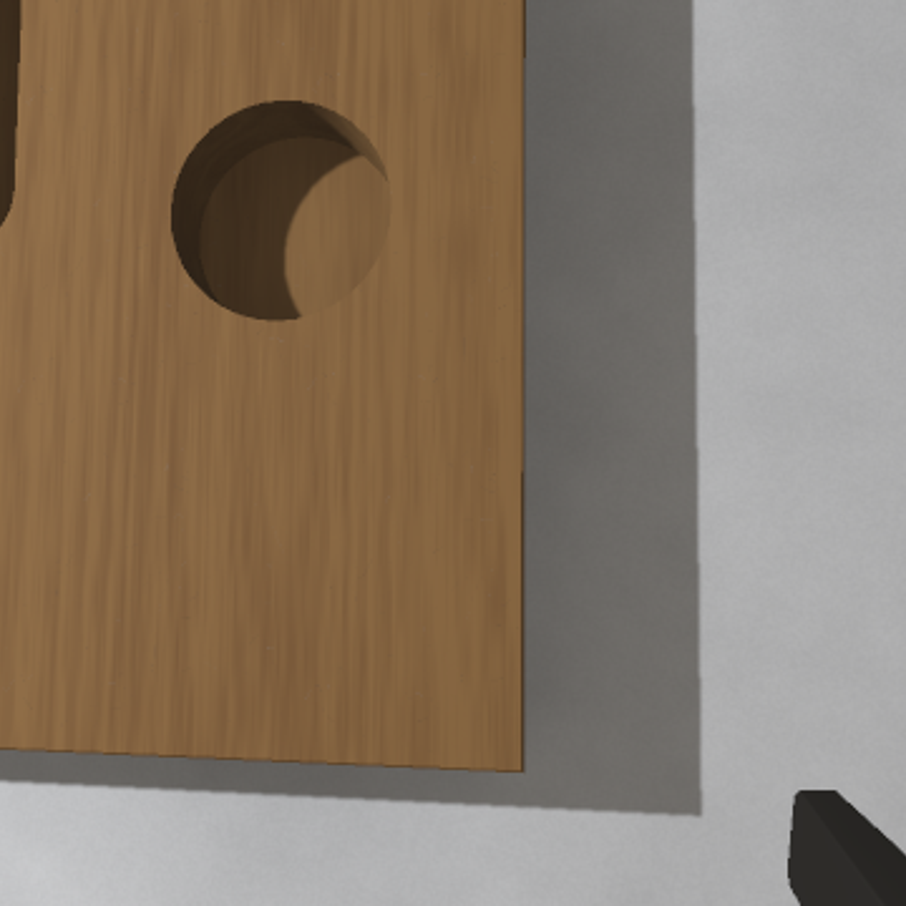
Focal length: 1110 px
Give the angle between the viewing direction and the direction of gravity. 6°
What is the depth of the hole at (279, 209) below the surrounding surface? 2cm
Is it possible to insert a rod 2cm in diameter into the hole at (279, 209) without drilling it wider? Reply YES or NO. YES
